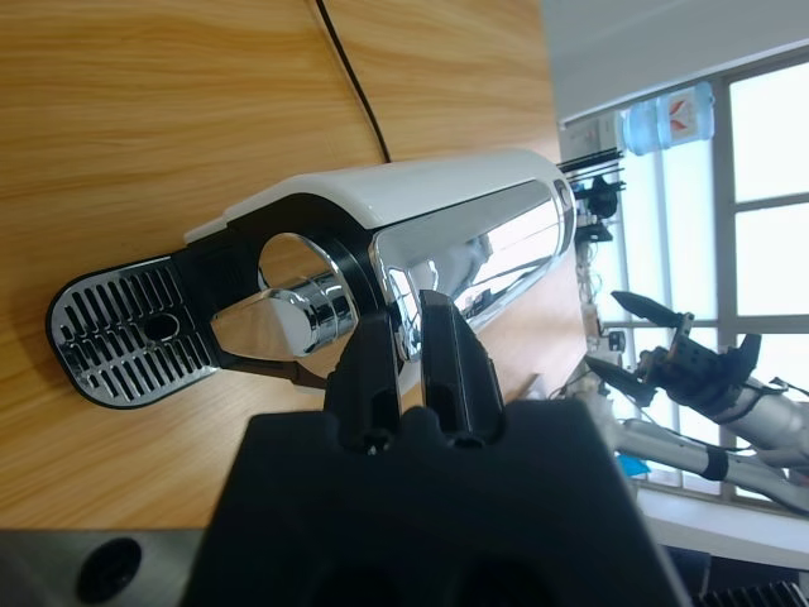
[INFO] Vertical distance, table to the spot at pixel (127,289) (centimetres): 2.4
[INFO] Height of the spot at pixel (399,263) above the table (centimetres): 21.1
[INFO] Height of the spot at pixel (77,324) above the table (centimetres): 2.5
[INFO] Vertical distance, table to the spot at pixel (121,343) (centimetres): 2.5
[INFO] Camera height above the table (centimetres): 30.1
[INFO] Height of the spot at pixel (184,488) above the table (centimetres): 0.0
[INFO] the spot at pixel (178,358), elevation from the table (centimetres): 2.4
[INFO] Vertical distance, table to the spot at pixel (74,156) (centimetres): 0.0
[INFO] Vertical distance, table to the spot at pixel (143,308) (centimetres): 2.5
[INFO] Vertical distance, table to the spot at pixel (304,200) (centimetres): 17.8
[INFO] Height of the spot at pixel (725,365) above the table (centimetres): 29.5
